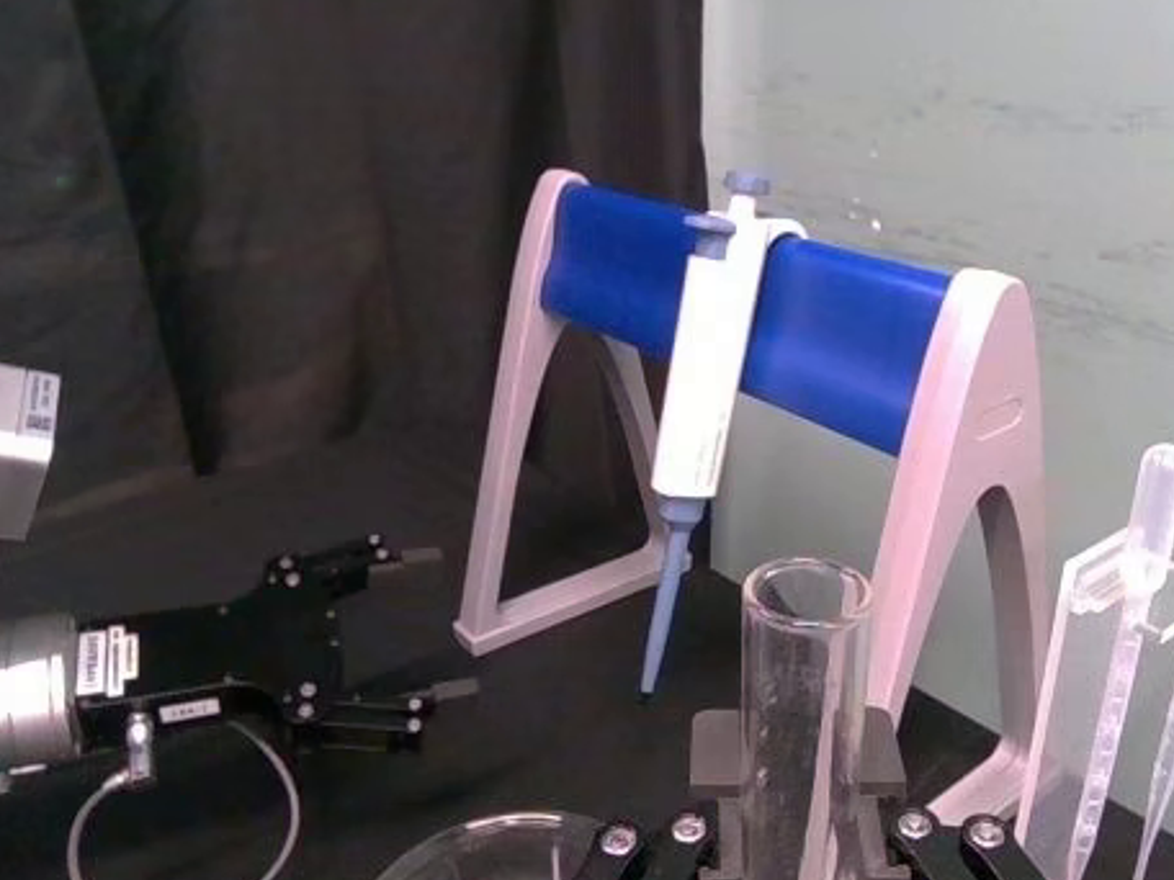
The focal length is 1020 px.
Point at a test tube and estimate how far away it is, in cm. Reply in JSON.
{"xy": [794, 708], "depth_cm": 14.1}
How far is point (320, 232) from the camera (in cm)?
80.5
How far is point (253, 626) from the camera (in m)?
0.426
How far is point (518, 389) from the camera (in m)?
0.567
